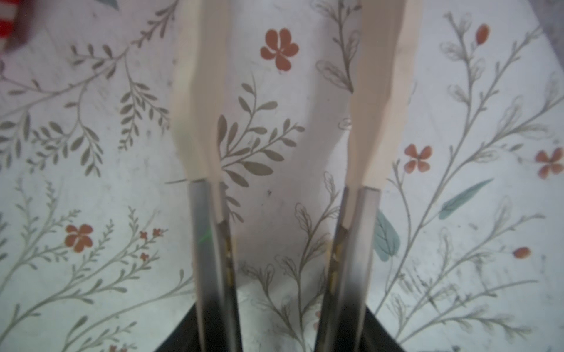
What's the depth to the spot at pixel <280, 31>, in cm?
8.9 cm.

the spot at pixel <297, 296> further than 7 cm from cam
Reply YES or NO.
YES.

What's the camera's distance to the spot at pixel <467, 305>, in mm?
99 mm.

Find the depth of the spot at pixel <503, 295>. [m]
0.099 m.

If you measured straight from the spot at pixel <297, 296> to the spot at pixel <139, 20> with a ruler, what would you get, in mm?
143 mm.

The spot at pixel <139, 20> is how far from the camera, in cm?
8.9 cm.

